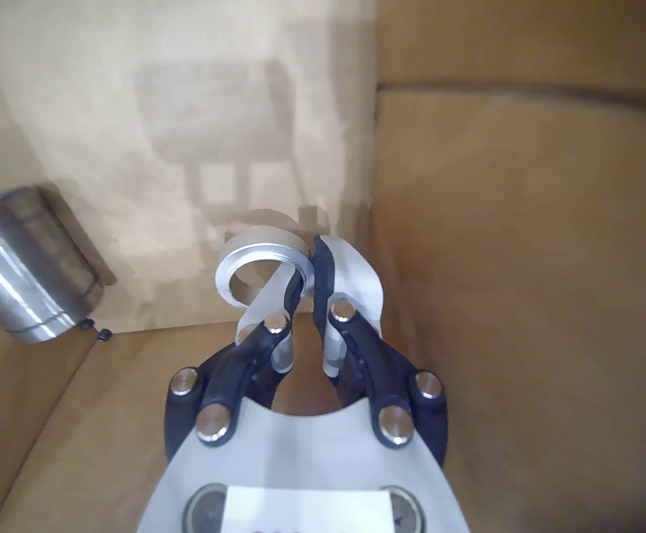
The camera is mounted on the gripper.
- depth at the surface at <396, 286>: 12 centimeters.
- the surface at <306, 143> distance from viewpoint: 12 centimeters.
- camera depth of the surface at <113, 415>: 14 centimeters.
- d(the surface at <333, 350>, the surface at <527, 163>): 8 centimeters.
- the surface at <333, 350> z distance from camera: 9 centimeters.
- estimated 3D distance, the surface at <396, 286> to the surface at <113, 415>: 19 centimeters.
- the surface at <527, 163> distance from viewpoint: 4 centimeters.
